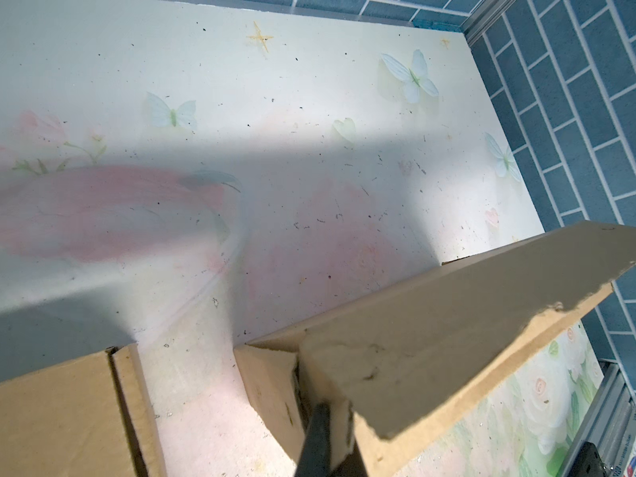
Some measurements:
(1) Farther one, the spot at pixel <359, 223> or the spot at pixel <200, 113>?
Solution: the spot at pixel <359, 223>
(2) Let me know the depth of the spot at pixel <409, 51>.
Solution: 46.7 centimeters
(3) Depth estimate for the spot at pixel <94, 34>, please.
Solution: 25.8 centimeters
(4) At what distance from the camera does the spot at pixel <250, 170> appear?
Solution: 28.6 centimeters
